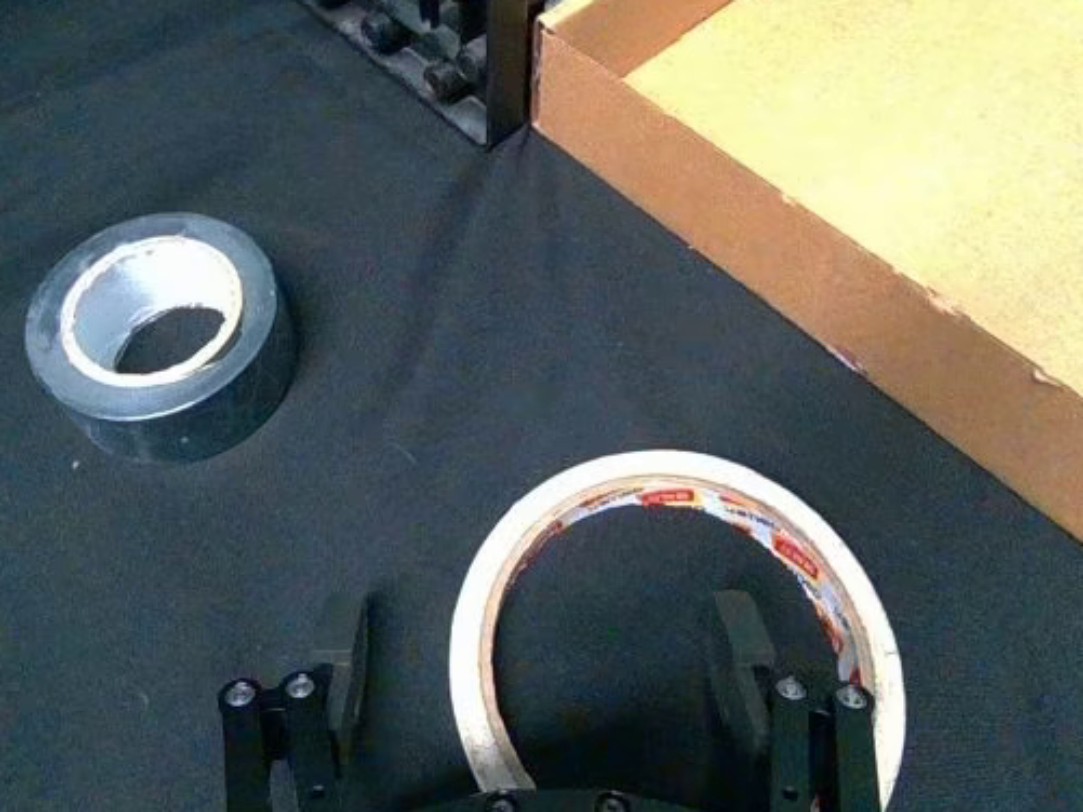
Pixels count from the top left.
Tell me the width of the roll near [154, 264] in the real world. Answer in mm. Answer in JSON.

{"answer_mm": 55}

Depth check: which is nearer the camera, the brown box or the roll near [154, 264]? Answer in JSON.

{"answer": "roll"}

